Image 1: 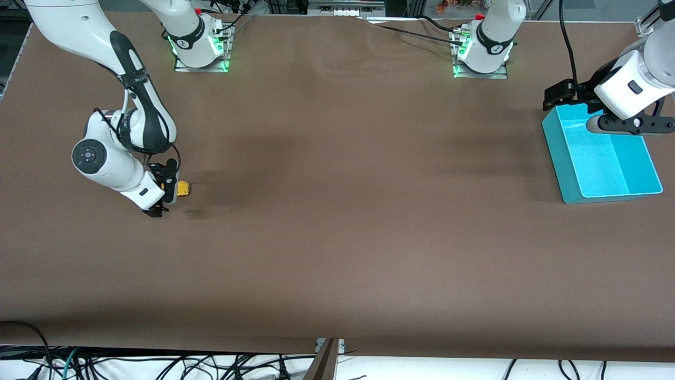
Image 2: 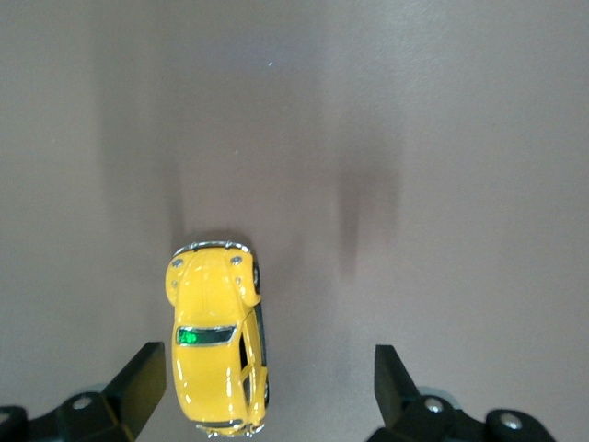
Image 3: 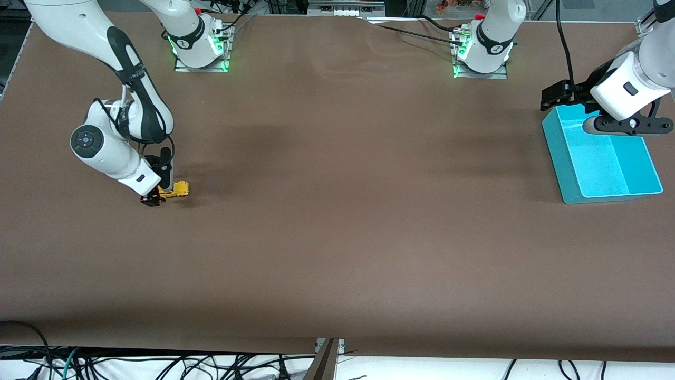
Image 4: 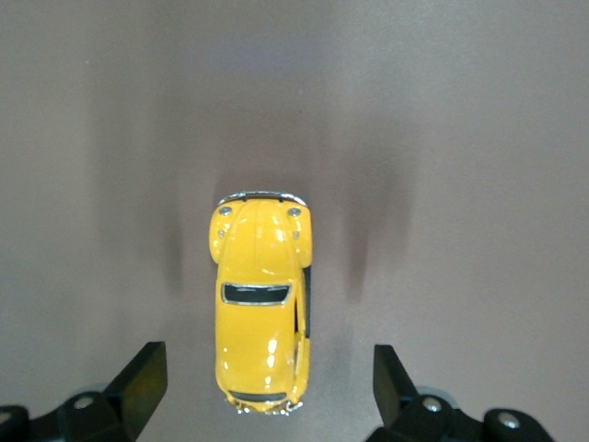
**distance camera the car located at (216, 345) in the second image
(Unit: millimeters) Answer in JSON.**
{"value_mm": 170}

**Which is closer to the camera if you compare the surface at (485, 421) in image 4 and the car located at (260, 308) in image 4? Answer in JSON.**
{"value": "surface at (485, 421) in image 4"}

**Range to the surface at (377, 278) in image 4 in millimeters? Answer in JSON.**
{"value_mm": 178}

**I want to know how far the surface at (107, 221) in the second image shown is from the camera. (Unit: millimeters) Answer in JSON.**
{"value_mm": 196}

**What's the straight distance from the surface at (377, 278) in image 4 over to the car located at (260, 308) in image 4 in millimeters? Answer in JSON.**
{"value_mm": 64}

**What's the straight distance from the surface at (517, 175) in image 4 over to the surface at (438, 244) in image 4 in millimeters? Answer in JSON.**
{"value_mm": 48}

